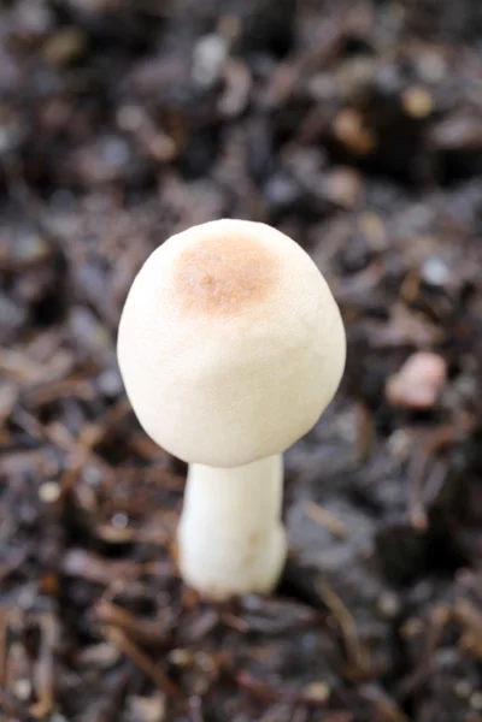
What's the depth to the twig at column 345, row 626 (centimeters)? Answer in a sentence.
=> The camera sees the twig at column 345, row 626 at a depth of 16.3 cm.
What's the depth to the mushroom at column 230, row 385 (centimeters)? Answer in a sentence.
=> The camera sees the mushroom at column 230, row 385 at a depth of 12.6 cm.
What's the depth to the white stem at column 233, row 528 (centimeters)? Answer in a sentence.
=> The camera sees the white stem at column 233, row 528 at a depth of 15.3 cm.
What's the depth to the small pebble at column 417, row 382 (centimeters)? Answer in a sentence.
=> The camera sees the small pebble at column 417, row 382 at a depth of 17.9 cm.
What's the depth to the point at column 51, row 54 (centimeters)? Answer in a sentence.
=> The camera sees the point at column 51, row 54 at a depth of 21.6 cm.
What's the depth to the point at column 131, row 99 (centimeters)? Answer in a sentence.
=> The camera sees the point at column 131, row 99 at a depth of 21.7 cm.
